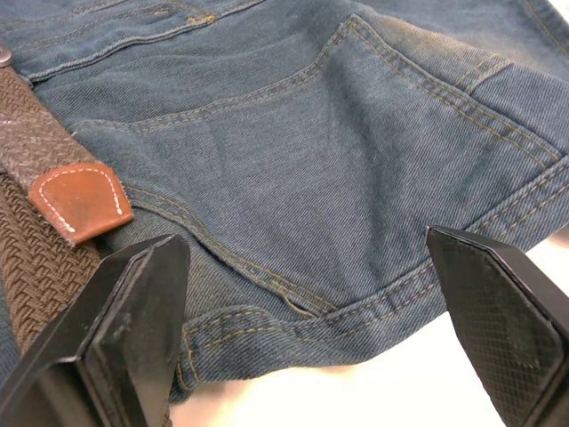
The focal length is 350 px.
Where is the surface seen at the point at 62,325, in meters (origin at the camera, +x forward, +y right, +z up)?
(0.058, -0.038, -0.020)

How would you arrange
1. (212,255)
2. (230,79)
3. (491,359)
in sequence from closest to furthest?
(491,359) → (212,255) → (230,79)

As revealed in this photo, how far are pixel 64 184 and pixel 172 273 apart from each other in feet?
0.209

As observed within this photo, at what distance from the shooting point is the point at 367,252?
13.7 centimetres

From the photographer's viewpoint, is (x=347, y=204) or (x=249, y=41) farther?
(x=249, y=41)

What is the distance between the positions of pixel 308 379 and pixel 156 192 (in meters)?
0.089

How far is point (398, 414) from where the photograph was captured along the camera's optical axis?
0.118m

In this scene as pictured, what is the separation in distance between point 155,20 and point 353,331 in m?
0.225

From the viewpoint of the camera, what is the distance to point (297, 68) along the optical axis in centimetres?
20.3

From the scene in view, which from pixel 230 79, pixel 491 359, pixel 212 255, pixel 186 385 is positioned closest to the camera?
pixel 491 359

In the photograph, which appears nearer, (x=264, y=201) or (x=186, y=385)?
(x=186, y=385)

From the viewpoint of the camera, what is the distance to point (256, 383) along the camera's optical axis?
0.115 m

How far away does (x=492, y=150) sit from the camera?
14.7 cm

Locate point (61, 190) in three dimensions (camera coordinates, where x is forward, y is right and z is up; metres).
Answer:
(0.118, -0.076, 0.007)

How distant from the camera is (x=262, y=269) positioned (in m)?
0.132

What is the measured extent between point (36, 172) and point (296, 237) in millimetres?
98

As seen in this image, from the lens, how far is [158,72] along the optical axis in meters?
0.194

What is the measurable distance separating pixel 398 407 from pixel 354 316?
0.112 feet

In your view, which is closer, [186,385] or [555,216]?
[186,385]

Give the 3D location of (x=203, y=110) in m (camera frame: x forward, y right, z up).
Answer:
(0.177, -0.041, 0.050)

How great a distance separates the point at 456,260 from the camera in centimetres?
8.6

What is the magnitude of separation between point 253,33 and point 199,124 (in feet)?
0.294

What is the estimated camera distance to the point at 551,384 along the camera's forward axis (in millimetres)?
58
